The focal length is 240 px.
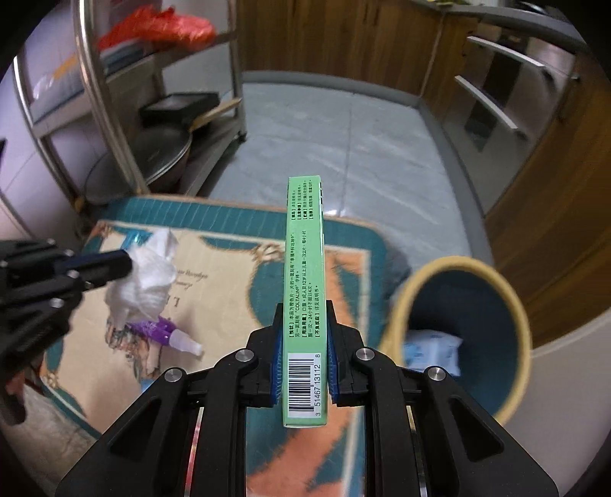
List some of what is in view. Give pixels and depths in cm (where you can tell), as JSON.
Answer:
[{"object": "round bin", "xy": [512, 314]}, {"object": "small purple bottle", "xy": [168, 332], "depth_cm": 22.4}, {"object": "green medicine box", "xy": [304, 268], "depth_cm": 10.6}, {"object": "pale blue packet", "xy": [432, 350], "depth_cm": 37.0}]

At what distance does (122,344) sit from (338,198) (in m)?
0.655

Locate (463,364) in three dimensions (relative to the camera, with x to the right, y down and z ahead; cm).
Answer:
(30.4, 21.6, 34.2)

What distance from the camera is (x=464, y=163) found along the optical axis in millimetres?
690

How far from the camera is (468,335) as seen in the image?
1.157 feet

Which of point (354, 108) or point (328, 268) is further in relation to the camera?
point (354, 108)

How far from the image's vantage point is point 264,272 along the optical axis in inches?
11.74

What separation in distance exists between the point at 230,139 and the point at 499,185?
2.858 feet

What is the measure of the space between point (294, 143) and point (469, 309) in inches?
31.86

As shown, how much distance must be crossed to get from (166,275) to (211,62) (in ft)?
4.389

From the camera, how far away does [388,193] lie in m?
0.732

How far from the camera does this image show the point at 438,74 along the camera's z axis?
0.849m

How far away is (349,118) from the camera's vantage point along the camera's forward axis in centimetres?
101.6

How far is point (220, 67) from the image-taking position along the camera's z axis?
989 mm

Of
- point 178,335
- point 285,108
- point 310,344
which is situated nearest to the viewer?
point 310,344

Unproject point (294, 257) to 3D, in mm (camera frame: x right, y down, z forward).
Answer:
(-6, 2, 108)

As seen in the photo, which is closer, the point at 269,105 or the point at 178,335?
the point at 178,335

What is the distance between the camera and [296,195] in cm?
12.3
